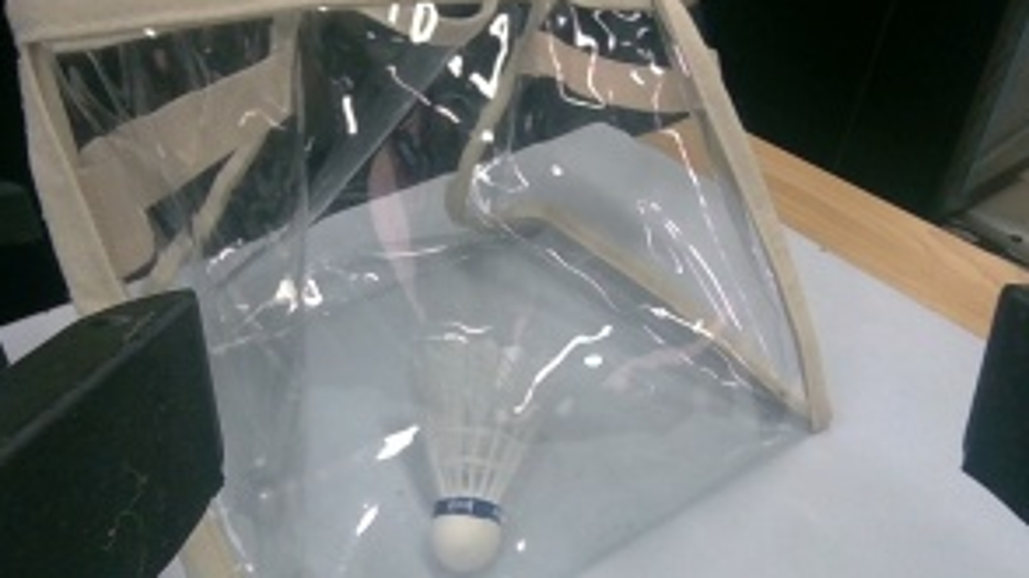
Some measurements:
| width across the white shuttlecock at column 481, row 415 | 4 centimeters |
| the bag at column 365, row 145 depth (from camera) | 35 centimeters |
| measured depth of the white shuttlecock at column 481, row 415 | 34 centimeters |
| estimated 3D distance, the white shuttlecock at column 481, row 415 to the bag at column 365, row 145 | 14 centimeters |
